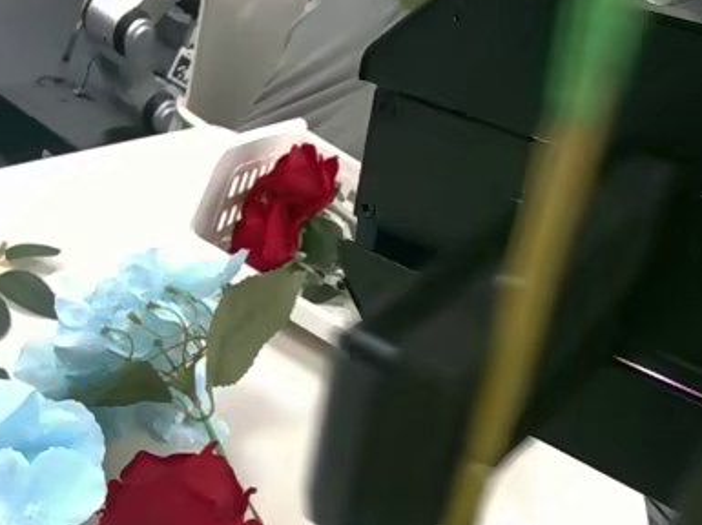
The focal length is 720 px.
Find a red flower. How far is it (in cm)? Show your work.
Pixel: (159, 514)
Edges: (100, 516), (246, 504)
Span in the image = √((246 - 100)² + (516 - 504)²) = 146 px
Real span ≈ 7.6 cm
Depth = focal length · real span / span in the image = 720 · 7.6 / 146 = 37.5 cm
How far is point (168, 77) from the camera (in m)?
2.322
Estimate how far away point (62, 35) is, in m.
3.430
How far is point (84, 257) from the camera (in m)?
0.612
